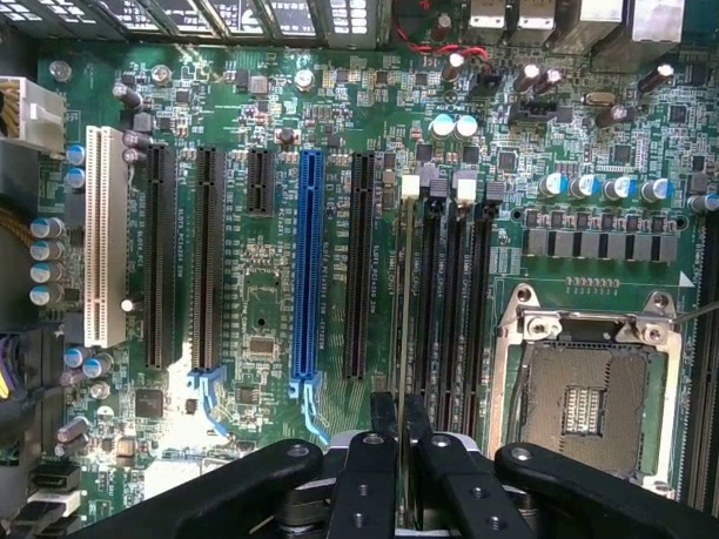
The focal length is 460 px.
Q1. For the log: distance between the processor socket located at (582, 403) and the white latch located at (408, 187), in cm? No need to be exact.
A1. 11

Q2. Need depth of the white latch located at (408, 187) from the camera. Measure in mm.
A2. 169

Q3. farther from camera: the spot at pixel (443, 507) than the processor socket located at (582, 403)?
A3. no

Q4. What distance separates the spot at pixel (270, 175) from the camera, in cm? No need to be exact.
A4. 18

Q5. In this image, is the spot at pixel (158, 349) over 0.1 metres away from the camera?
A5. yes

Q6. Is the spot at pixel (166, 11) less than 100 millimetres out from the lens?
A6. no

